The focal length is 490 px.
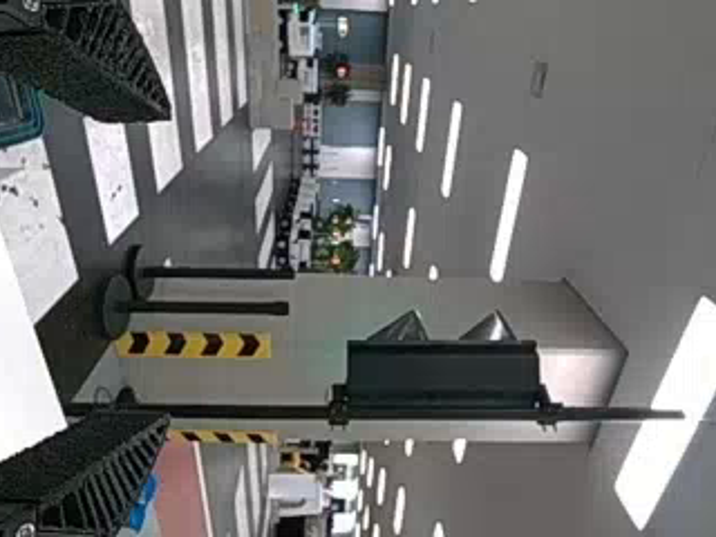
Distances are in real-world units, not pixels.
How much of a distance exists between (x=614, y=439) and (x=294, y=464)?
8610 mm

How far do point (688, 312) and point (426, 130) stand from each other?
6354mm

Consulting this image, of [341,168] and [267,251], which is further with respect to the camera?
[341,168]

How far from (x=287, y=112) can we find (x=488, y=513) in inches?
202.00

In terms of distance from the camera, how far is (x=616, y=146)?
2746 millimetres

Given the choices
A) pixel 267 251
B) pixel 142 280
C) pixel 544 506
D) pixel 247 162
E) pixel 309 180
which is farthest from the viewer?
pixel 309 180

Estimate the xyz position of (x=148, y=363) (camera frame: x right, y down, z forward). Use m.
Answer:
(-1.103, 0.502, 2.543)

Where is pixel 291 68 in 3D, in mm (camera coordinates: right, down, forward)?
(-1215, -3690, 8873)

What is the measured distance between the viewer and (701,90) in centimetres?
211.9

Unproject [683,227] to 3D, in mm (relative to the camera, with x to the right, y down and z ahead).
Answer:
(1484, -189, 2207)

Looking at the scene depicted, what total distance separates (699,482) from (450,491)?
12.833ft

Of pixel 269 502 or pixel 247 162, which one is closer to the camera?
pixel 247 162

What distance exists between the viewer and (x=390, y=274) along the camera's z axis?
1118.0cm

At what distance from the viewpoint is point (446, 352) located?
1796 millimetres

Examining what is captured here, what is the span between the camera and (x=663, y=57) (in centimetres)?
237.6

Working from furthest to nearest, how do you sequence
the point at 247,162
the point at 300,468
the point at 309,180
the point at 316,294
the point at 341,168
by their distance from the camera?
the point at 341,168 → the point at 309,180 → the point at 300,468 → the point at 247,162 → the point at 316,294

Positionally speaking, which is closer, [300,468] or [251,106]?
[251,106]

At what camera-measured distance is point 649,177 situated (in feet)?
8.036

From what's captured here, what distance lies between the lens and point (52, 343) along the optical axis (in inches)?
74.71

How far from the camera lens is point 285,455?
401.40 inches

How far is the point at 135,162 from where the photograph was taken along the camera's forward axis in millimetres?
2662

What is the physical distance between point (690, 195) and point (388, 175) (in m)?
10.120

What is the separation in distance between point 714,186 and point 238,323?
233.3cm
